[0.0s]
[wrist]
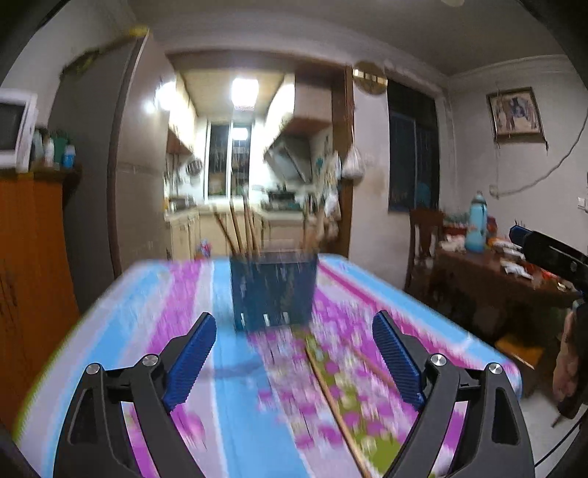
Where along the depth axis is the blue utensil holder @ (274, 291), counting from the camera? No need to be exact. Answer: 354 mm
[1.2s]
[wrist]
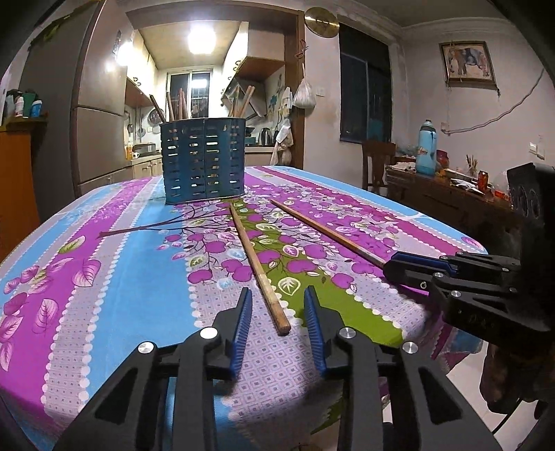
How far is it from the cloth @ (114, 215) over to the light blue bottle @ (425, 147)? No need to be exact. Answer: 1428 mm
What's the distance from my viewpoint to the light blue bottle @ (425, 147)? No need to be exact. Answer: 963 mm
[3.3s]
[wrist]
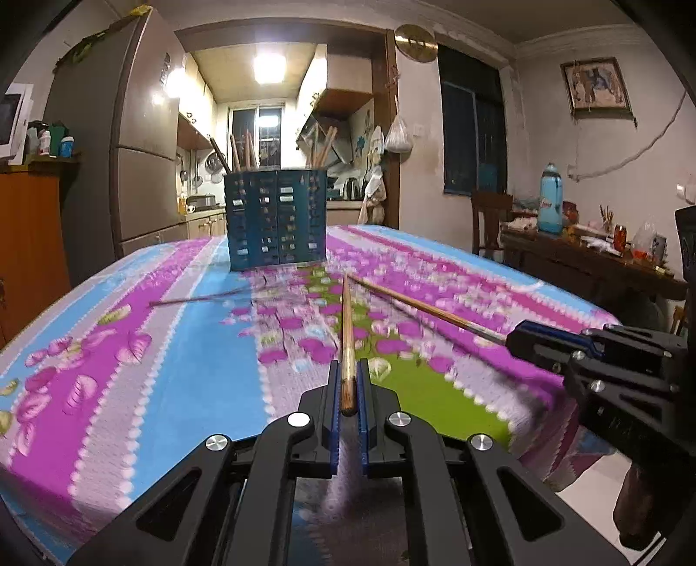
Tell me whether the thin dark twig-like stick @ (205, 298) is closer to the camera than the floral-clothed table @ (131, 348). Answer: no
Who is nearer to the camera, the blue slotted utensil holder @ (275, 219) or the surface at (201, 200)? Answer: the blue slotted utensil holder @ (275, 219)
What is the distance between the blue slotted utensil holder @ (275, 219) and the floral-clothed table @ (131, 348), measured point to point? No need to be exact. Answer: 243 mm
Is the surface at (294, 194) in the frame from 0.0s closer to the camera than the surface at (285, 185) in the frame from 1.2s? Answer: no
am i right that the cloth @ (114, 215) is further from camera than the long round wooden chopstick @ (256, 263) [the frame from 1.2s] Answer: yes
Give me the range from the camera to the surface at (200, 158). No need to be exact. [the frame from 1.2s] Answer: 310 mm
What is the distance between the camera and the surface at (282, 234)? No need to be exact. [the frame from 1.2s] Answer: 229 mm
